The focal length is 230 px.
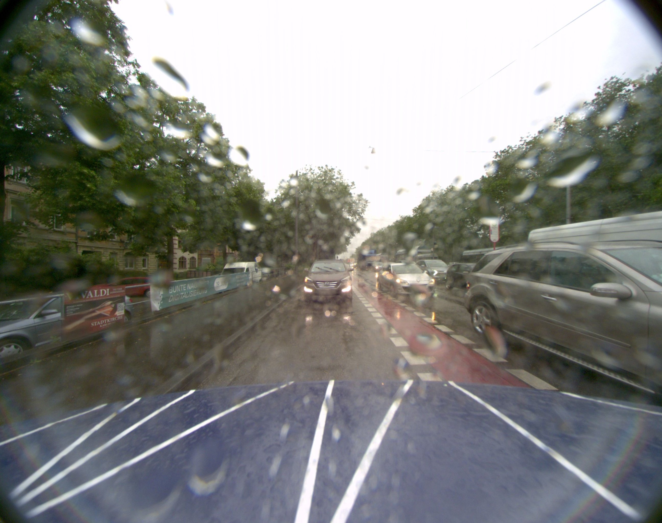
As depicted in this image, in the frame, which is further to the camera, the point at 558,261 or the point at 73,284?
the point at 73,284

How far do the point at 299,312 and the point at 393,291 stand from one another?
4166 mm

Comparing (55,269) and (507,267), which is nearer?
(507,267)

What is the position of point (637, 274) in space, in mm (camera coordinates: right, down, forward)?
(4046, 143, 3077)

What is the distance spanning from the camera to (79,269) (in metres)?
17.7

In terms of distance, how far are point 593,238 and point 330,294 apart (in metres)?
6.99

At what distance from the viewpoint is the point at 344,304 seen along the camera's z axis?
867 centimetres

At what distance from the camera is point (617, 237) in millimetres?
4930

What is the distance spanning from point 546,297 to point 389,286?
23.9ft

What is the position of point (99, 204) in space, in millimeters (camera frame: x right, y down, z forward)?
(-7958, -2036, 7939)

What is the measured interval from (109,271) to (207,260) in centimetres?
3003

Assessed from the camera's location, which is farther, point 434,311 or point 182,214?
point 182,214

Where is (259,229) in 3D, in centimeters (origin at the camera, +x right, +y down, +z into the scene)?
(-1007, -478, 3195)

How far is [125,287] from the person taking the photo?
52.6 ft

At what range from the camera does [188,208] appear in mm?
12959

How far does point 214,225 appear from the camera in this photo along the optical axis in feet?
65.9

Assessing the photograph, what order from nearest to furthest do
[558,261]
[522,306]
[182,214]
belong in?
[558,261] < [522,306] < [182,214]

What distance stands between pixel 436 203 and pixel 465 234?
13.1 m

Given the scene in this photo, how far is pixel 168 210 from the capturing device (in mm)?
11086

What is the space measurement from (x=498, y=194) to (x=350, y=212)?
23.3 m

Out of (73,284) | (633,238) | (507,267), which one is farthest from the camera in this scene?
(73,284)

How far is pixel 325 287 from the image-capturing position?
8312mm

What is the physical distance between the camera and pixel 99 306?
4537 mm
